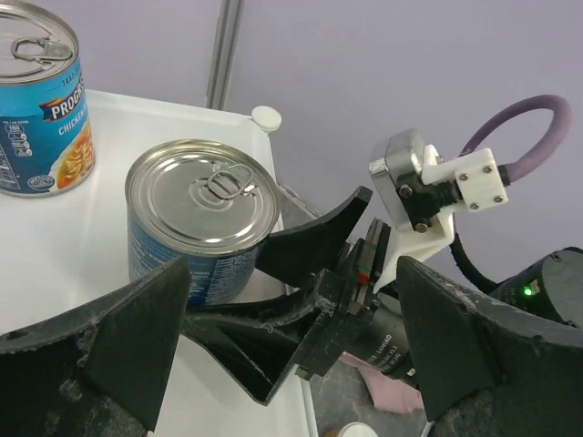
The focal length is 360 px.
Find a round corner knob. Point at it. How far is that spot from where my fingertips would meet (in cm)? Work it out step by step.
Where the fingertips would meet: pixel (291, 263), depth: about 14.9 cm
Round corner knob: pixel (266, 117), depth: about 40.7 cm
Ahead = object depth - fingertip depth = 40.7 - 14.9 = 25.8 cm
Right of the fingertips: about -3.3 cm
Down from the fingertips: about -13.4 cm
Straight-line distance = sqrt(ahead^2 + right^2 + down^2) = sqrt(25.8^2 + (-3.3)^2 + (-13.4)^2) = 29.3 cm
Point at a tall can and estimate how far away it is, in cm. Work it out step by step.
Location: (203, 200)
Edge pixels: (125, 189), (260, 248)
Span in pixels = sqrt((260 - 125)^2 + (248 - 189)^2) = 147 px
Real span: about 7.6 cm
Distance = focal length * real span / span in pixels = 360 * 7.6 / 147 = 18.6 cm
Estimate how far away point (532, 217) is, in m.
0.517
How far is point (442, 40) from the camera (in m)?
0.490
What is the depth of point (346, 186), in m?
0.734
